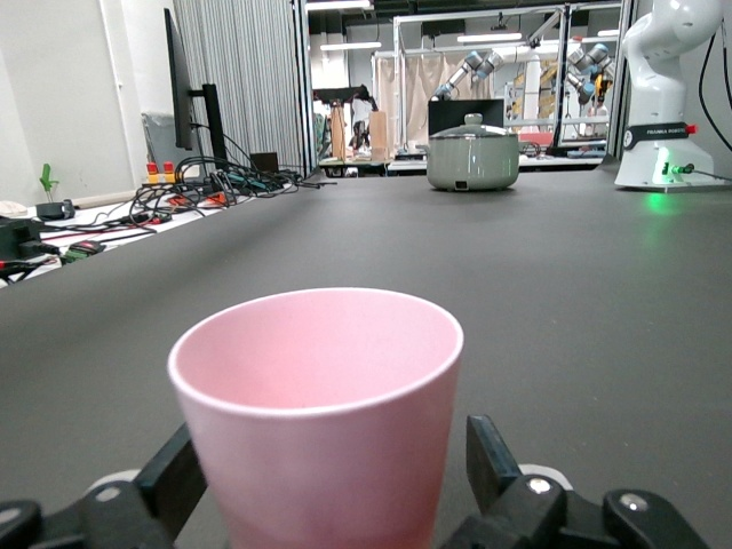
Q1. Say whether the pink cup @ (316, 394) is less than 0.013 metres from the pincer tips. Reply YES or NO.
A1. NO

